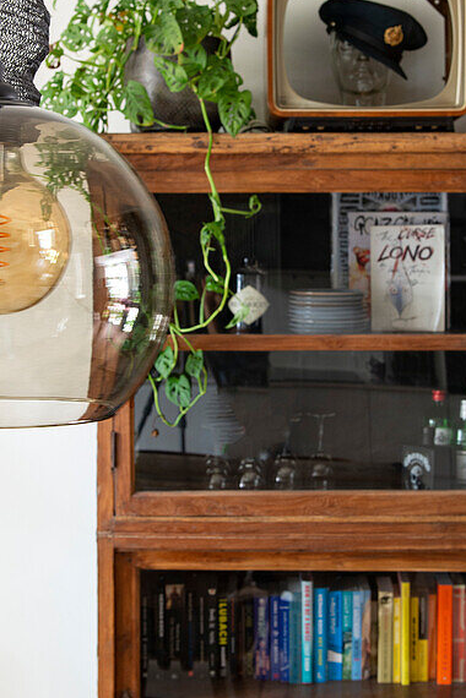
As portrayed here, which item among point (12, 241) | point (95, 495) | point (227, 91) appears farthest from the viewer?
point (95, 495)

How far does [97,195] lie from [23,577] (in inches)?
71.6

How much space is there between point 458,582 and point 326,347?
0.55 m

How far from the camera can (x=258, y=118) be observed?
222 cm

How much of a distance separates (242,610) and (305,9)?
1.29 metres

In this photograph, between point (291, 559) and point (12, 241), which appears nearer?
point (12, 241)

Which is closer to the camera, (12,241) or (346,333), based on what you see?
(12,241)

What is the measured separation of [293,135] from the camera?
1888 mm

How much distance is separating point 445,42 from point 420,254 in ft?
1.59

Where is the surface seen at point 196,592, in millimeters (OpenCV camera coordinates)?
(-75, 499, 2051)

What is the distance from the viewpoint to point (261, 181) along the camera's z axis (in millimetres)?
1925

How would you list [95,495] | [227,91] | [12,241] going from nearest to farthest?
[12,241], [227,91], [95,495]

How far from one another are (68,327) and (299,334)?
53.4 inches

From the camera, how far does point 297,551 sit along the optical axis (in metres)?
1.98

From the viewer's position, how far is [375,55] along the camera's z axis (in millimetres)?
2027

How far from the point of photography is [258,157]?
1904mm

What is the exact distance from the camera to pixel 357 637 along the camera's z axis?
2.09 m

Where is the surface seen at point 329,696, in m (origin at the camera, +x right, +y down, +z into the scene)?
(0.20, 0.71, 2.06)

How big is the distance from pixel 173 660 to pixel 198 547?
27 cm

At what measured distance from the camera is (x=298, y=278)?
6.56 ft

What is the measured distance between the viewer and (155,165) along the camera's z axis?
189 cm

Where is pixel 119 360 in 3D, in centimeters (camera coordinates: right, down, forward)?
(-8, 1, 71)

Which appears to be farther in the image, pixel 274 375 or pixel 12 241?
pixel 274 375
